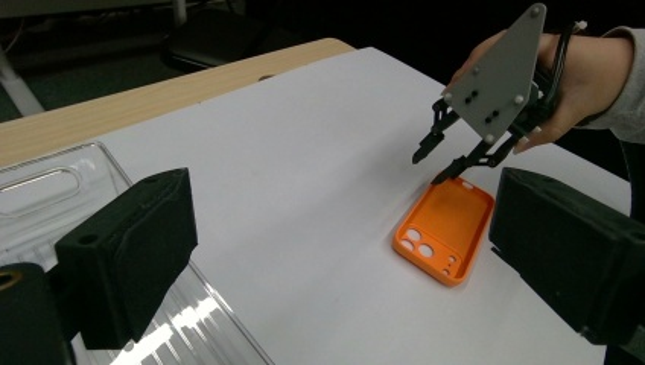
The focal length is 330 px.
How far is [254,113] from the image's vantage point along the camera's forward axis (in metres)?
0.437

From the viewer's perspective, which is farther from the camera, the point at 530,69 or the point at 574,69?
the point at 574,69

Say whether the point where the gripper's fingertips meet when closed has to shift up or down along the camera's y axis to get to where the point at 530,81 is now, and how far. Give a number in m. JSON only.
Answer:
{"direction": "up", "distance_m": 0.074}

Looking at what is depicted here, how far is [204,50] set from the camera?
940mm

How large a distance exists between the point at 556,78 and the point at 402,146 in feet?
0.697

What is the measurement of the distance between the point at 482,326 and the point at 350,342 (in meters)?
0.123

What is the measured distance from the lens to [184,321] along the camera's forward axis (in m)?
0.239

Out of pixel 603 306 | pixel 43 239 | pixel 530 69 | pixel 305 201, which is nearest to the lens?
pixel 603 306

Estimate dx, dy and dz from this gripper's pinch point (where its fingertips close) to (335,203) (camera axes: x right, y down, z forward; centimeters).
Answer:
(0.5, 1.6, 24.0)

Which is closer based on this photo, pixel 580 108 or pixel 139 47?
pixel 580 108

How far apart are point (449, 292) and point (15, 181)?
0.357 meters

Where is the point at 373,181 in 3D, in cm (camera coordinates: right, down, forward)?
(6.2, 0.0, 38.9)

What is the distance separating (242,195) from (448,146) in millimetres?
303

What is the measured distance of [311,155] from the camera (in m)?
0.399

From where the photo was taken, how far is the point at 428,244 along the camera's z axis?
0.336 meters

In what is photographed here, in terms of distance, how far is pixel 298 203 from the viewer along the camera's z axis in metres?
0.342

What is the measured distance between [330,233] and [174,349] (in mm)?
162

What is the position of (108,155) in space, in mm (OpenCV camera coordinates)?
(-159, -20, 245)

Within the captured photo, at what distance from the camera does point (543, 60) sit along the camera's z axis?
269 millimetres

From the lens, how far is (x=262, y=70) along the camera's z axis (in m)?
0.554

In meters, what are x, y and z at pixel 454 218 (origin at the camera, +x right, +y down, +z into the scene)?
(0.150, 0.041, 0.370)

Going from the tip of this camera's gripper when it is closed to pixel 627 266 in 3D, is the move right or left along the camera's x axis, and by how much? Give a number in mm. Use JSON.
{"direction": "right", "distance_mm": 47}

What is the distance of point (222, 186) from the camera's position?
0.338 m

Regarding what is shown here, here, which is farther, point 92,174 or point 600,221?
point 92,174

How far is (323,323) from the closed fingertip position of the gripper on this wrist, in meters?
0.182

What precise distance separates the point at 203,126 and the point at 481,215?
346 millimetres

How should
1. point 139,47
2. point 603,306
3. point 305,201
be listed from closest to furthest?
point 603,306
point 305,201
point 139,47
